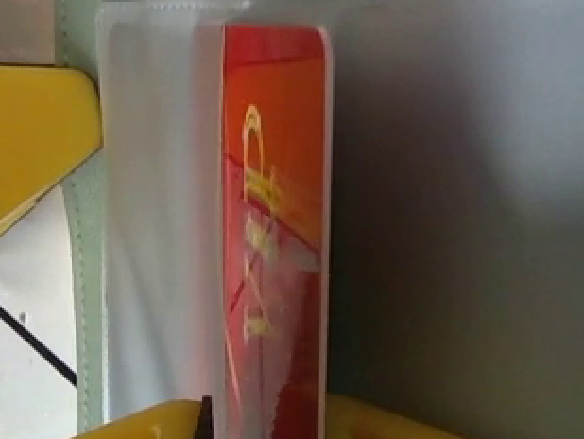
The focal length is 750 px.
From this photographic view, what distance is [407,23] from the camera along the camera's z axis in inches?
3.33

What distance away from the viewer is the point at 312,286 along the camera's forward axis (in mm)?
71

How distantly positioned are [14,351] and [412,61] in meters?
0.170

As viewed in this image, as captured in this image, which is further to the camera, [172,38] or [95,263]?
[95,263]

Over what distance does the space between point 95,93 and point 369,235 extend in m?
0.074

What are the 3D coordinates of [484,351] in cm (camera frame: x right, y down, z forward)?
(2.1, 1.4, 8.4)

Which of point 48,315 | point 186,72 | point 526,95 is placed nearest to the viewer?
point 526,95

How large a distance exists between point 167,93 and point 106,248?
44 millimetres

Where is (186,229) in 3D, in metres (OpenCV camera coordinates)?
(-0.018, 0.002, 0.126)

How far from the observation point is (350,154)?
0.094m

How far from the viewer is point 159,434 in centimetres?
8.0

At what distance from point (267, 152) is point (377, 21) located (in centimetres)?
2.3

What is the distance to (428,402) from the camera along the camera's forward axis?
0.091m

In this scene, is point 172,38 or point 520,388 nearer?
point 520,388

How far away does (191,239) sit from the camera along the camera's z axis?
0.408 feet

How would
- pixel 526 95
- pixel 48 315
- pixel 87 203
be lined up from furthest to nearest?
pixel 48 315 → pixel 87 203 → pixel 526 95

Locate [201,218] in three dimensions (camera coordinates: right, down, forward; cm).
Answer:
(-1.5, 0.0, 12.1)

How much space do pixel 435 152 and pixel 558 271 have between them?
0.018 m

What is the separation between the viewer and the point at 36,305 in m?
0.197

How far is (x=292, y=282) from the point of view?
7.5cm

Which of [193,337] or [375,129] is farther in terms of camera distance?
[193,337]

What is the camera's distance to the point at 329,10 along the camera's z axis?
0.307 feet
